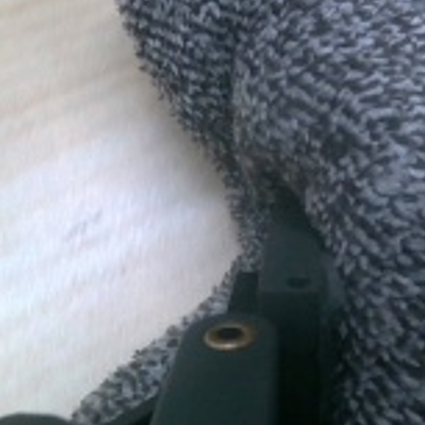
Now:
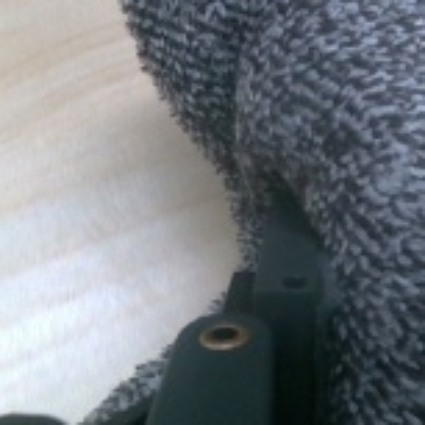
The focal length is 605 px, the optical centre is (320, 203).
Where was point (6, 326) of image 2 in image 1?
out of view
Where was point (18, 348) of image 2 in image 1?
out of view
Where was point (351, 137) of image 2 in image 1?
moved
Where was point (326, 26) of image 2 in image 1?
moved
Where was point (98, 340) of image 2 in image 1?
out of view
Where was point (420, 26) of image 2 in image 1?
moved
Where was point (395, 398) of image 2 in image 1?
moved
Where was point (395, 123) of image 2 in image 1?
moved
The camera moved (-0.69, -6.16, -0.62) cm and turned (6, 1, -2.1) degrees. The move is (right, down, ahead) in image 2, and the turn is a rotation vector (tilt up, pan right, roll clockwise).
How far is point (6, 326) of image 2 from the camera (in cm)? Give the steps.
Match in image 1: out of view, so can't triangulate
Estimated depth ≈ 12.9 cm
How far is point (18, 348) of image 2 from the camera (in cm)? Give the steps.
Match in image 1: out of view, so can't triangulate
Estimated depth ≈ 12.8 cm
